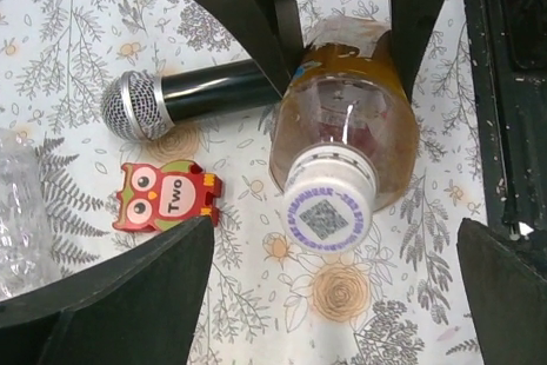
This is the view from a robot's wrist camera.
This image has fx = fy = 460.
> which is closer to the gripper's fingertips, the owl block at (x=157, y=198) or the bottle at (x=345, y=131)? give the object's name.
the bottle
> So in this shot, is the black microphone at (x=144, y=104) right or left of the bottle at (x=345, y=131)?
left
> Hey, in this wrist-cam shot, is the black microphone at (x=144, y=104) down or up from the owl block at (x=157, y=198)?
up
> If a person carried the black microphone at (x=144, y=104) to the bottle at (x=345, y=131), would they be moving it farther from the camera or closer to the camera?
closer
